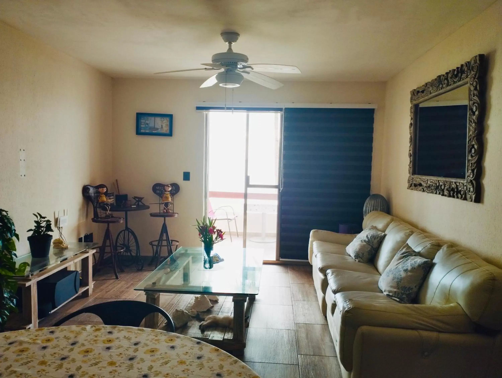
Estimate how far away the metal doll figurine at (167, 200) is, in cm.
490.2
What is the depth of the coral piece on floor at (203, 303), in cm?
335.0
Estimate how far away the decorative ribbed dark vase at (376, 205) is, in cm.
450.4
